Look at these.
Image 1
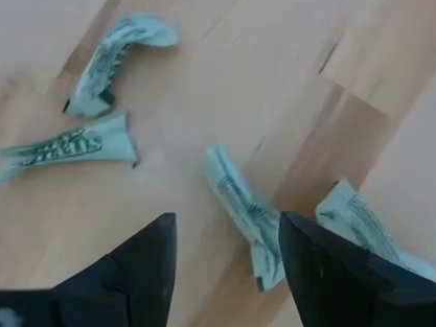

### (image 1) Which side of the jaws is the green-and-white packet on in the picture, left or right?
left

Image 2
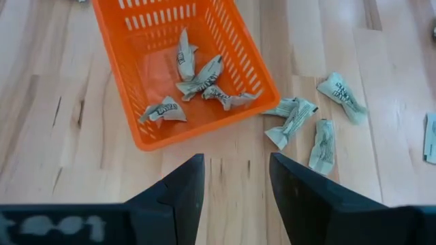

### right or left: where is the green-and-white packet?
right

